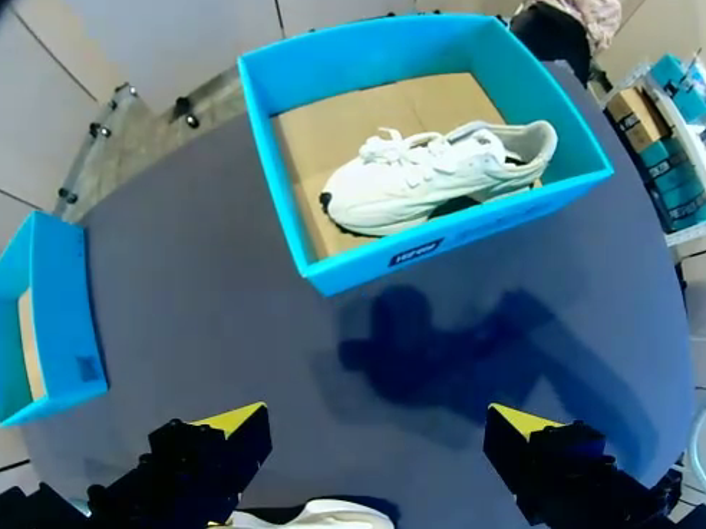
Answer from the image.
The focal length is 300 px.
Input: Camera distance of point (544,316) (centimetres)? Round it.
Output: approx. 35 centimetres
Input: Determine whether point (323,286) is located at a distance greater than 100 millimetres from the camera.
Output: yes
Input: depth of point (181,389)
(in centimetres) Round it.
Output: approx. 35 centimetres
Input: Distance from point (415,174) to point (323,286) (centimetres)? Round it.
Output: approx. 15 centimetres
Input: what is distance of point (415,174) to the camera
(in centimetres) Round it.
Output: approx. 30 centimetres
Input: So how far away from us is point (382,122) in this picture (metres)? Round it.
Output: approx. 0.41 metres
